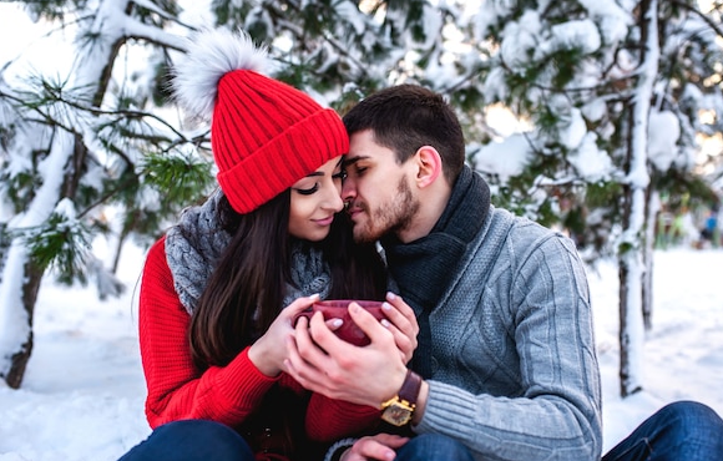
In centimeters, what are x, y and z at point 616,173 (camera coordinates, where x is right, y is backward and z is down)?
(131, -314, -29)

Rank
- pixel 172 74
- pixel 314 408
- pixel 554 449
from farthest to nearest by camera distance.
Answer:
pixel 172 74 > pixel 314 408 > pixel 554 449

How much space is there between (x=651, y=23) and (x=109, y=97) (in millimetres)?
2929

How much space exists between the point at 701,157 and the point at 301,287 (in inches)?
184

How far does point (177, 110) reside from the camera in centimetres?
274

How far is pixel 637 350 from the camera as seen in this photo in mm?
3301

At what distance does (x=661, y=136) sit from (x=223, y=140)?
302 cm

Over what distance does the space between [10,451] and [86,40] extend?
6.08 feet

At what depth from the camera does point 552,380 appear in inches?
51.4

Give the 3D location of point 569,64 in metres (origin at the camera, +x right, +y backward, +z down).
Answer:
(1.04, -3.07, -0.83)

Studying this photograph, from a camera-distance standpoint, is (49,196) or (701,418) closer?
(701,418)

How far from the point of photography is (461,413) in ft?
3.99

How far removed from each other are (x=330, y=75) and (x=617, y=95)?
161 cm

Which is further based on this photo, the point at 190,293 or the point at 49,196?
the point at 49,196

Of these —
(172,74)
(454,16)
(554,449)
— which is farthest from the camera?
(454,16)

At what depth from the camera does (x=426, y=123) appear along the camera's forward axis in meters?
1.77

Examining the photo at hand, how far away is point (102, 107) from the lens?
2.46 m

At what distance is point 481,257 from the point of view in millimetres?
1620

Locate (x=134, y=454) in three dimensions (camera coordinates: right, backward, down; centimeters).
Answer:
(-47, -127, 47)

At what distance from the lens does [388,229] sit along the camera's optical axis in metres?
1.73

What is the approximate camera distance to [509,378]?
1561 mm

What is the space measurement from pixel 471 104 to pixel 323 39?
0.96 metres
